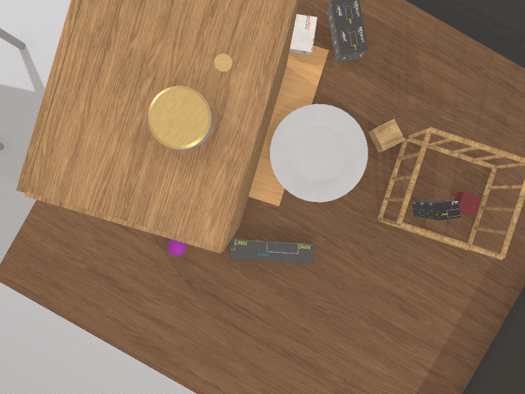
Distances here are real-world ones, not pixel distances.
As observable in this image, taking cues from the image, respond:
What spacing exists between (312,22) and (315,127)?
0.803ft

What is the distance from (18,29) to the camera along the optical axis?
2.051m

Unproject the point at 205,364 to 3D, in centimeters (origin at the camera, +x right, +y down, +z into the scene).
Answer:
(-13.8, 40.3, 134.1)

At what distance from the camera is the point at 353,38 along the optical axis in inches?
49.54

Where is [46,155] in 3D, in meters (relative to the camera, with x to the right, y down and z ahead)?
(-0.302, -0.058, 0.775)

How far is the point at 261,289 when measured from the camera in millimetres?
1339

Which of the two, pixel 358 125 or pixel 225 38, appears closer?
pixel 225 38

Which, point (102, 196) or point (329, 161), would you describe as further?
point (329, 161)

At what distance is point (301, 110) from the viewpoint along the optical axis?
1318mm

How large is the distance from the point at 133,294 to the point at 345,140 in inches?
24.82

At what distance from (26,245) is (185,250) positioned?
0.384 meters

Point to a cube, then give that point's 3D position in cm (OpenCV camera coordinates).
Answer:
(386,135), at (28.7, -14.1, 128.0)

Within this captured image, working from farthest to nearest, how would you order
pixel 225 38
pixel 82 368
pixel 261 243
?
1. pixel 82 368
2. pixel 261 243
3. pixel 225 38

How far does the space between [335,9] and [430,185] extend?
47.1 cm

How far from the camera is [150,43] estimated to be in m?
0.774

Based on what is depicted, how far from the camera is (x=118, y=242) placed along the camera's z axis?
1.338 m

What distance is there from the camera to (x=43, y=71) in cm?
205.2

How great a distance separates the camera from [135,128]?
775 mm
